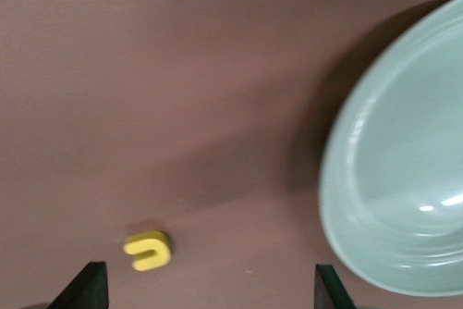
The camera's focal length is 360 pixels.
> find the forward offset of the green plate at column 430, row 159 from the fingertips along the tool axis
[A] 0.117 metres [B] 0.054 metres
B
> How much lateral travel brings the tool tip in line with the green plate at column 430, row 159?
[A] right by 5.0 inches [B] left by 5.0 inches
A
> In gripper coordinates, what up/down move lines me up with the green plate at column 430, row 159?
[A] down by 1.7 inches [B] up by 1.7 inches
B
